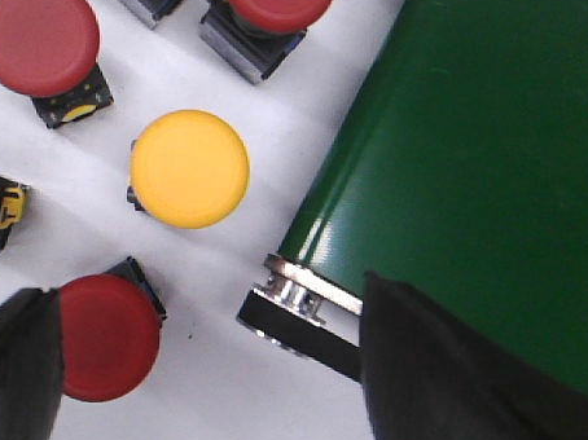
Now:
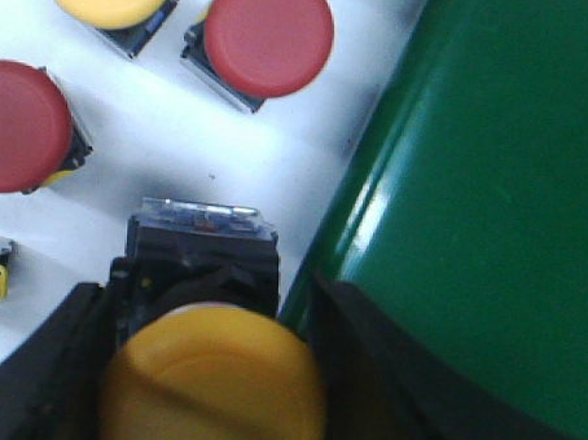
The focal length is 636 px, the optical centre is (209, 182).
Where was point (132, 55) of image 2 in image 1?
[156, 17]
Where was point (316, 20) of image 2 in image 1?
out of view
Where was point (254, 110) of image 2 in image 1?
[264, 76]
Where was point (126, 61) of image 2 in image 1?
[149, 29]
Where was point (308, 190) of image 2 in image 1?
[310, 162]
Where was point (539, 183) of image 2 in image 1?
[523, 130]
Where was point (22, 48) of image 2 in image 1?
hidden
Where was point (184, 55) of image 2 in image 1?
[203, 20]
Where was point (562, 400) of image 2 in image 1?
[549, 343]
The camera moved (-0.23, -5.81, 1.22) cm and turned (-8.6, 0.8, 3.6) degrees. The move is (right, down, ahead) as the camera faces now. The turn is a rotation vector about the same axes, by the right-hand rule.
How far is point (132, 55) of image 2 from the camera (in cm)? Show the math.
In image 1: (156, 17)
Lens distortion: small
Corrected for the turn = (156, 17) rotated by (8.6, -0.8, -3.6) degrees = (130, -86)
Shift in y = -86 - 55 = -141 px
Pixels from centre = -86 - 182 = -268 px
Depth = (focal length * move down - pixels from centre * move ahead) / shift = (636 * (-5.81) - (-268) * 1.22) / (-141) = (-3695.16 - (-326.96)) / (-141) = -3368.2 / (-141) = 23.9 cm
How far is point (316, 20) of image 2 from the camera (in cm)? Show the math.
In image 1: out of view, so can't triangulate
Estimated depth ≈ 18.7 cm
